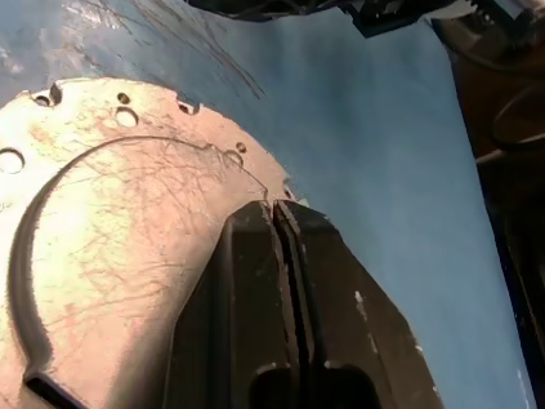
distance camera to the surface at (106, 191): 9.4 cm
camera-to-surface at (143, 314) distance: 8.6 cm
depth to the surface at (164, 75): 17.5 cm
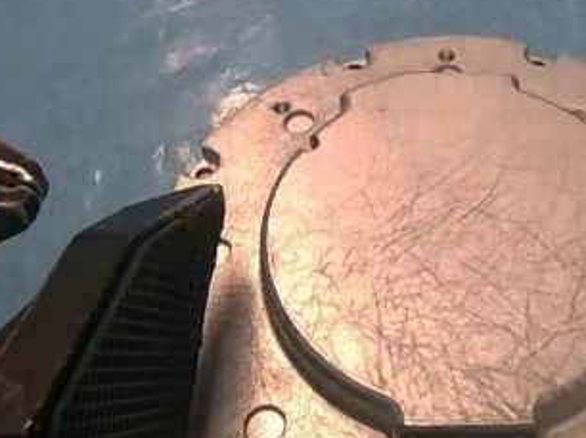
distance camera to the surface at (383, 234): 9.8 cm
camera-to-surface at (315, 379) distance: 9.6 cm
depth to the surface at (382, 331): 9.1 cm
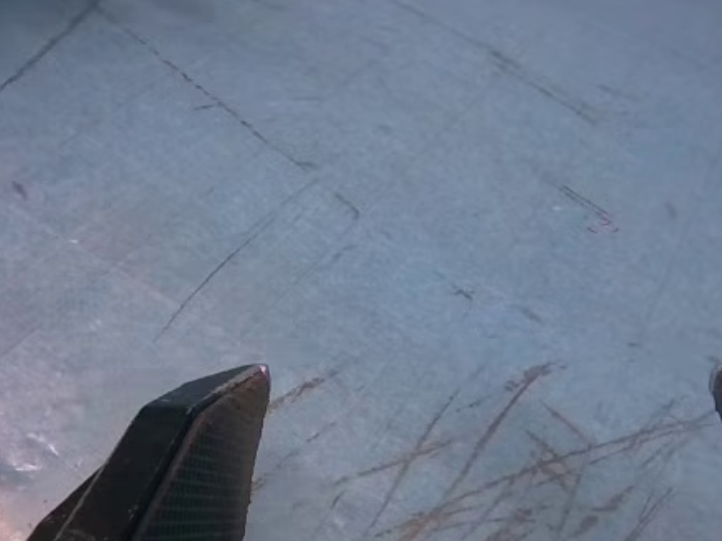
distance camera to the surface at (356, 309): 14.9 cm
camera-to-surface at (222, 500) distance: 8.5 cm
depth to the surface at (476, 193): 18.1 cm
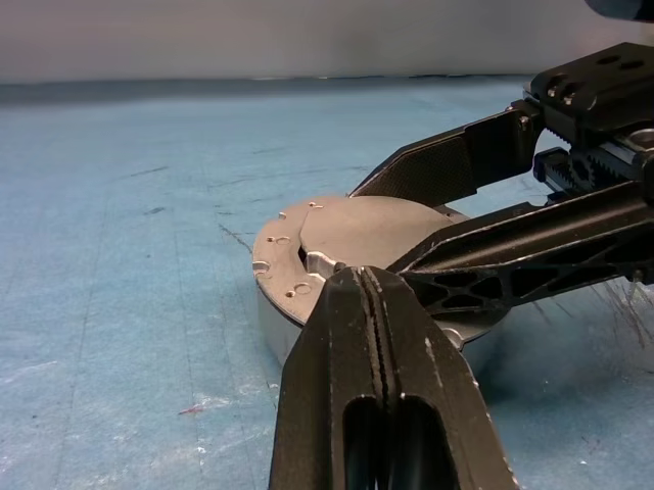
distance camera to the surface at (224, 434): 12.9 cm
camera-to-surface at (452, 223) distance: 14.1 cm
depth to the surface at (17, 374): 14.5 cm
